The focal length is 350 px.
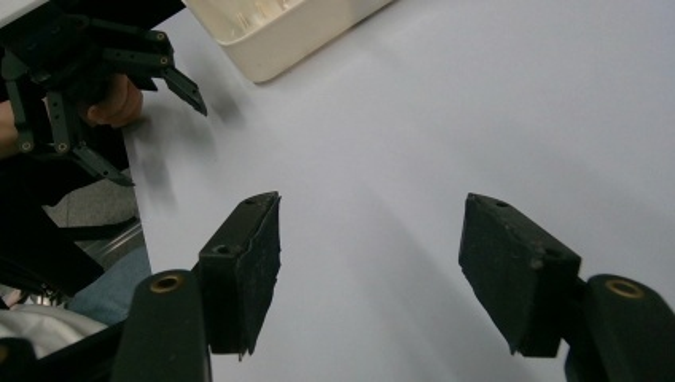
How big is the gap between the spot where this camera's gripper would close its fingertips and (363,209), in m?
0.10

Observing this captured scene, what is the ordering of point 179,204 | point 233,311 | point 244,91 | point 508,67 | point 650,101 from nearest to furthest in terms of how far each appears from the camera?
1. point 233,311
2. point 650,101
3. point 508,67
4. point 179,204
5. point 244,91

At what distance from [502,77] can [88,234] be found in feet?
4.75

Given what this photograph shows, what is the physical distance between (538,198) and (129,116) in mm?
355

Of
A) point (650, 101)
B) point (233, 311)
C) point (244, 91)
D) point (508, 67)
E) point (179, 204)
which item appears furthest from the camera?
point (244, 91)

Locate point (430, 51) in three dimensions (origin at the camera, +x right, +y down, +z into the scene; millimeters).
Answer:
(72, -107, 267)

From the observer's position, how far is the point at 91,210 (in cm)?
146.4

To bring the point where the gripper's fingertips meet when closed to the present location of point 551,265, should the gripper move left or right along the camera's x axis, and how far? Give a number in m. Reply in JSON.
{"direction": "right", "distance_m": 0.033}

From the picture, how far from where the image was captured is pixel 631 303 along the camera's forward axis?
6.1 centimetres

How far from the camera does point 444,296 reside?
165mm

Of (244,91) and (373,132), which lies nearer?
(373,132)

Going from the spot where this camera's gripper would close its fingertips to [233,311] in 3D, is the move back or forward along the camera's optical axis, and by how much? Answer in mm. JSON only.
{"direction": "back", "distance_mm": 43}

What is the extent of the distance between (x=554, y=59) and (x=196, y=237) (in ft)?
0.88

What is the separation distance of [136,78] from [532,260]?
0.33 m

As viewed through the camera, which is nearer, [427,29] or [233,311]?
[233,311]

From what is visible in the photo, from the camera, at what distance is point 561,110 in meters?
0.20

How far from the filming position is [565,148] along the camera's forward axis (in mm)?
184

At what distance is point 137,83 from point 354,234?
0.804 ft

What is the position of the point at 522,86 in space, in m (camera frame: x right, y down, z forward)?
(0.117, -0.066, 0.217)

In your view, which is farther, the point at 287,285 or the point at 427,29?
the point at 427,29

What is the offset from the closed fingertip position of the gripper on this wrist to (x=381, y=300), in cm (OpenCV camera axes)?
(1.4, 4.9, 6.2)

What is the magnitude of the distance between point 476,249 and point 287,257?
0.450 ft

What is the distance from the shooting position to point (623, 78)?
0.642 ft

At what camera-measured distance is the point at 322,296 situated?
0.19m

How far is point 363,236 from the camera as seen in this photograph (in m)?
0.20

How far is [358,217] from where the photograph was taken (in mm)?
207

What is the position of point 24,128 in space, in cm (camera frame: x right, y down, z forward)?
(-21.9, -4.4, 24.1)
